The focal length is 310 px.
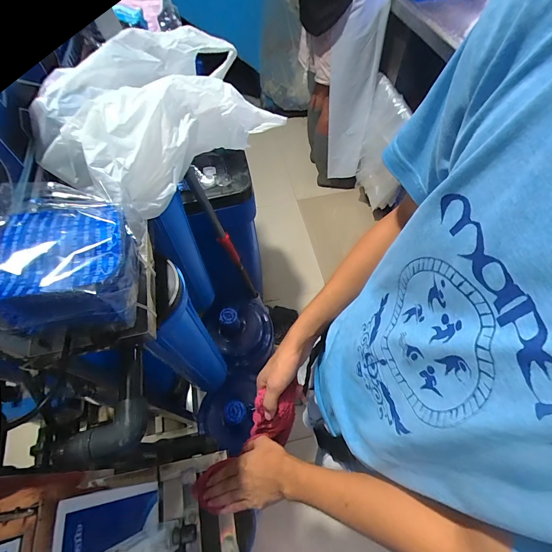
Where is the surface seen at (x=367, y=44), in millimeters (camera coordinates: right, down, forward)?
(399, -1007, 1358)

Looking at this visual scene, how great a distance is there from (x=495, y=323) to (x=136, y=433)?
0.340 metres

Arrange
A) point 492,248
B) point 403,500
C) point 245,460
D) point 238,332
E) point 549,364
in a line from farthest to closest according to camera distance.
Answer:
point 238,332 > point 245,460 > point 403,500 > point 492,248 > point 549,364

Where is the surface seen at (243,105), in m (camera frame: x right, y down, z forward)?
(-0.049, -0.259, 0.474)

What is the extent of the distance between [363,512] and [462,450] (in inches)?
7.07

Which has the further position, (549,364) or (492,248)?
(492,248)

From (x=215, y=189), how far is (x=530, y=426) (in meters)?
0.749

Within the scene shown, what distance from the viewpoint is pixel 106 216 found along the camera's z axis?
11.44 inches

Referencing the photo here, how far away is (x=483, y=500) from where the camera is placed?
220mm

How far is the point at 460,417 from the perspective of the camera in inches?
8.44

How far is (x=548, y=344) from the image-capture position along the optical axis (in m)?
0.161

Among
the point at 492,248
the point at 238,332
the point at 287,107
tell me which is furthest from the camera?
the point at 287,107

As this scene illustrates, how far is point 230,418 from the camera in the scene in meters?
0.802

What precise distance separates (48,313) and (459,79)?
0.379 m

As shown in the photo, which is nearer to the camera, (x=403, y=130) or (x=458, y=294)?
(x=458, y=294)

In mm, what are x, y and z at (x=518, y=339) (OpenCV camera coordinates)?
(137, 36, 176)

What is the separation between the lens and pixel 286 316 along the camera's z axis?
1.456 m

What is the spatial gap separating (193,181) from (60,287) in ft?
1.543

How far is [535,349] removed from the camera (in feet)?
0.546

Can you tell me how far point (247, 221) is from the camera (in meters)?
0.909

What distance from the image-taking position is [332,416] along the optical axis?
1.476 feet

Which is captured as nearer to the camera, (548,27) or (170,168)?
(548,27)

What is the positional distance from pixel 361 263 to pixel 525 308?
0.869 feet
